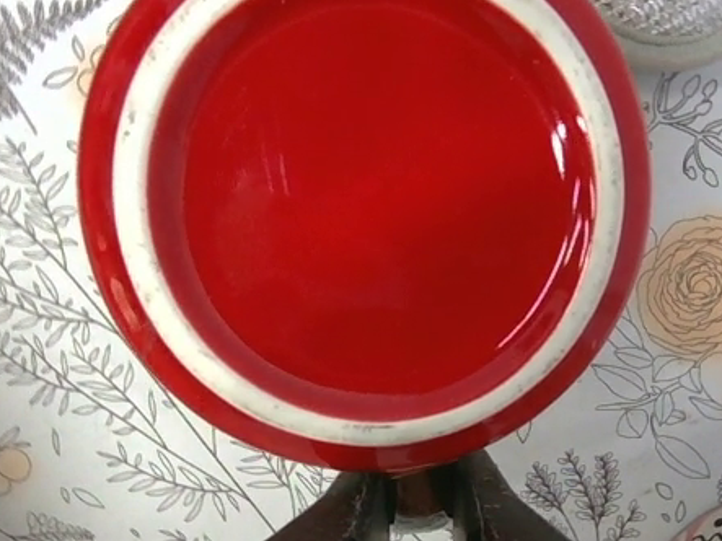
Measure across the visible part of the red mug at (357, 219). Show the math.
Real size ≈ 7.9 cm
Endpoints: (83, 219), (647, 219)
Size in pixels = 647 - 83 = 564 px
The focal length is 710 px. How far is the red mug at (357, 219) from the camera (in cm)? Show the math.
Depth = focal length × real size / size in pixels = 710 × 7.9 / 564 = 9.9 cm
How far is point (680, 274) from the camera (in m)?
0.190
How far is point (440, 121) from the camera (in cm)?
9.9
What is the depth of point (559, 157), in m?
0.100
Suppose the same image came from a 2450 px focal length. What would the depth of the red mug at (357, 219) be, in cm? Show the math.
Depth = focal length × real size / size in pixels = 2450 × 7.9 / 564 = 34.3 cm
